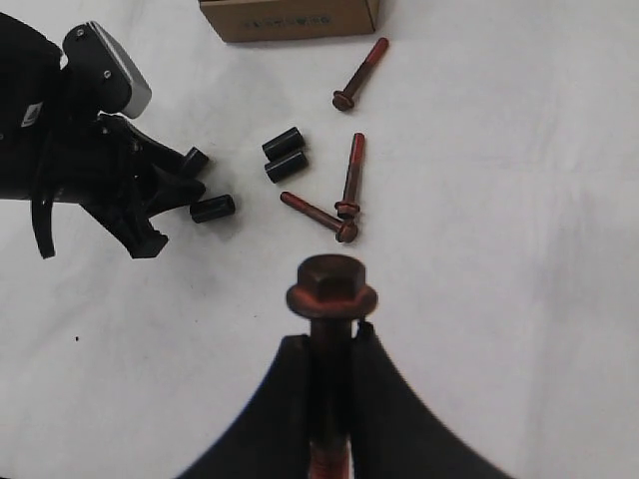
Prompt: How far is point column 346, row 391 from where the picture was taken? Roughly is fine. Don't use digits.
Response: Four inches.

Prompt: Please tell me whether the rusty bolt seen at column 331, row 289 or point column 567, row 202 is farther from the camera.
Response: Point column 567, row 202.

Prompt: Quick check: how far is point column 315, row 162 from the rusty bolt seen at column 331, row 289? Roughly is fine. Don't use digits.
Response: Thirteen inches.

